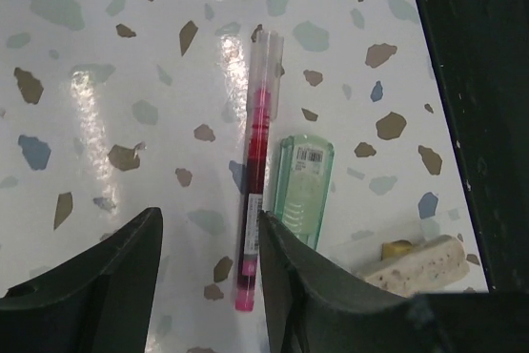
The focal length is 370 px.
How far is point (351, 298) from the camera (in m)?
0.066
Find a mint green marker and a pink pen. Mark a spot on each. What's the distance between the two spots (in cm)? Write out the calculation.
Mint green marker: at (302, 185), depth ≈ 18.4 cm
Pink pen: at (256, 172), depth ≈ 18.7 cm
Offset across the image ≈ 2.3 cm
Depth offset = 18.7 - 18.4 = 0.3 cm
Distance = √(offset across the image² + depth offset²) = √(2.3² + 0.3²) = 2.3 cm
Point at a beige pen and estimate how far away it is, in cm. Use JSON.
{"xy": [420, 263], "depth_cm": 18.0}
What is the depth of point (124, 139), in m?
0.185
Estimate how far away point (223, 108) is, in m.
0.193
